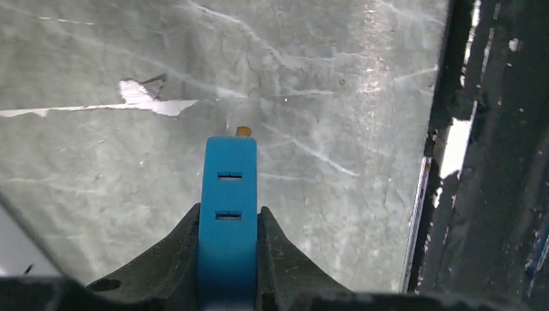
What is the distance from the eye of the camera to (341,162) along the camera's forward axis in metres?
0.19

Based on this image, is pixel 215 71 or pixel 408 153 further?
pixel 408 153

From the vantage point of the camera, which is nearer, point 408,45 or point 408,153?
point 408,45

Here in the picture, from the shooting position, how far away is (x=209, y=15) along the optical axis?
6.05 inches

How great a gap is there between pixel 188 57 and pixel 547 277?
0.727 feet

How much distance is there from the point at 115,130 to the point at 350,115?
104 millimetres

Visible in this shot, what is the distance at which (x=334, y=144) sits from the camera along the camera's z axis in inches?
7.16

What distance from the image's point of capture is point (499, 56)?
168mm

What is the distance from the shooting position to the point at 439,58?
6.62 inches

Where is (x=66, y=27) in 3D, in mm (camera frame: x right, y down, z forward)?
(-82, -50, 151)

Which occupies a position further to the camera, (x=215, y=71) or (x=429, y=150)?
(x=429, y=150)

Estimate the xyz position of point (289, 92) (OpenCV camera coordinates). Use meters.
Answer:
(0.006, -0.027, 0.170)

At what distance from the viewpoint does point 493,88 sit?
17.4 cm

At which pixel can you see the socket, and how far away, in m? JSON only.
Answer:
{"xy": [228, 185], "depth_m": 0.114}

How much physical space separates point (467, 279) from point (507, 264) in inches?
0.86

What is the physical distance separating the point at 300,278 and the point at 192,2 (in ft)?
0.38

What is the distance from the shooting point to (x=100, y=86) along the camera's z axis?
6.36 inches

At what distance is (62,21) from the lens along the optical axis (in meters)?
0.15
